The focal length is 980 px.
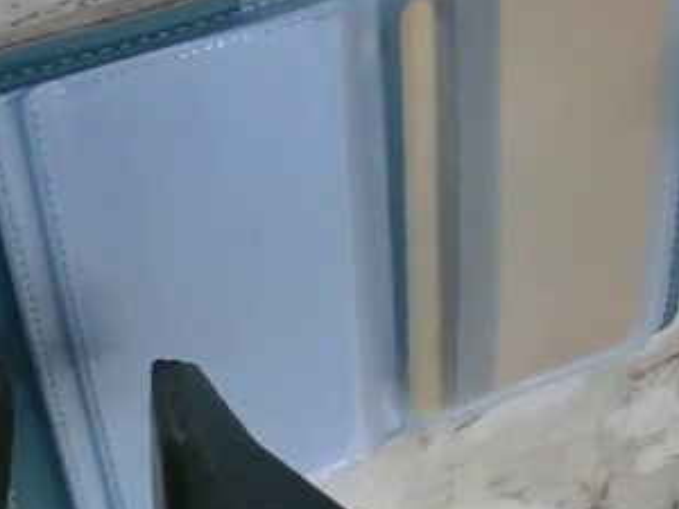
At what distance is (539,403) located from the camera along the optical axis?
9.48 inches

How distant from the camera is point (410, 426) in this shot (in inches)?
8.17

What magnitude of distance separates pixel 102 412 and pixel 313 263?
45 millimetres

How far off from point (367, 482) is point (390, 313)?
50mm

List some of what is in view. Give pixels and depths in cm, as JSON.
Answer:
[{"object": "card holder", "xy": [179, 188], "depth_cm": 15.5}]

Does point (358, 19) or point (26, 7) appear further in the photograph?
point (358, 19)

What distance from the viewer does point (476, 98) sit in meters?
0.181

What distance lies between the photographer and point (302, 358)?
18.3cm

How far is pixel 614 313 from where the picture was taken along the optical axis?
0.223 metres

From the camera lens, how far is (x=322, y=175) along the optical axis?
0.170 m

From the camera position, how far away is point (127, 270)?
15.6cm

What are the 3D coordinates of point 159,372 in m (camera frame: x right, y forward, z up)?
(-0.025, 0.136, -0.017)

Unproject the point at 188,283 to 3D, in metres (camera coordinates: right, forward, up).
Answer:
(-0.026, 0.164, -0.005)

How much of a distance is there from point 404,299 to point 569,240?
0.038 m

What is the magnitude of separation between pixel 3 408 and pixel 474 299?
0.342 ft

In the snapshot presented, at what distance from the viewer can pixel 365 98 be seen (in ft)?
0.553

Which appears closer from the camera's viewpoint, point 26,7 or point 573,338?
point 26,7

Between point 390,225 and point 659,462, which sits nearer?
point 390,225
